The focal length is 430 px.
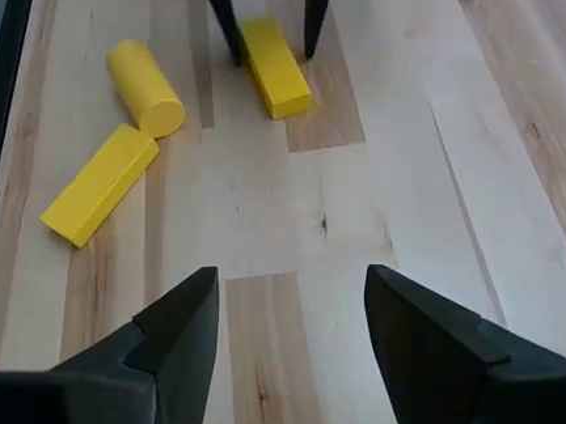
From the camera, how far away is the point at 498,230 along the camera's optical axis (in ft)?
0.755

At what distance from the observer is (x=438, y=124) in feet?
0.856

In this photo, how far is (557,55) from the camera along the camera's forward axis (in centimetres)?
28.2

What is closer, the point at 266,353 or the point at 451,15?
the point at 266,353

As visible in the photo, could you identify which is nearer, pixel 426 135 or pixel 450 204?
pixel 450 204

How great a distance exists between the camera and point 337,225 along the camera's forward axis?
0.233 metres

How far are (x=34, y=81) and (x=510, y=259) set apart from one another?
31.9 cm

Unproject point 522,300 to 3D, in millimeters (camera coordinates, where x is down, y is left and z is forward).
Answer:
(43, -115, 214)

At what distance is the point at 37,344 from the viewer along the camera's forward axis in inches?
8.15

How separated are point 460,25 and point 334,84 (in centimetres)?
9.9

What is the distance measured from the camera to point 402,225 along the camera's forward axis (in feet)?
0.763

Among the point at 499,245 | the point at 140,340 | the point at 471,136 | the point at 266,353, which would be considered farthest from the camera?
the point at 471,136

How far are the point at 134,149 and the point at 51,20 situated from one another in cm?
16.3

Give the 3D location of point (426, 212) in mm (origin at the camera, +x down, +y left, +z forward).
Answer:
(0, -76, 236)

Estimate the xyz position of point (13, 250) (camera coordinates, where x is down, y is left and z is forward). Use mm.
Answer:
(22, 154, 231)

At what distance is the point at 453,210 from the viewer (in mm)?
236

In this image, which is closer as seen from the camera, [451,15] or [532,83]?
[532,83]

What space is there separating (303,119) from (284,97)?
0.061 ft

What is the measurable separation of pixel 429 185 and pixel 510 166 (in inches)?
1.85

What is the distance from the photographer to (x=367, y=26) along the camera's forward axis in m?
0.299

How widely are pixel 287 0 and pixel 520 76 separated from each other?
0.166m

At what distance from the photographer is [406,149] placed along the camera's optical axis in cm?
25.4

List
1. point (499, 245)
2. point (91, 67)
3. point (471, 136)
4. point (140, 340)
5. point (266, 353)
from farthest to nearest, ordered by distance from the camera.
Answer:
1. point (91, 67)
2. point (471, 136)
3. point (499, 245)
4. point (266, 353)
5. point (140, 340)
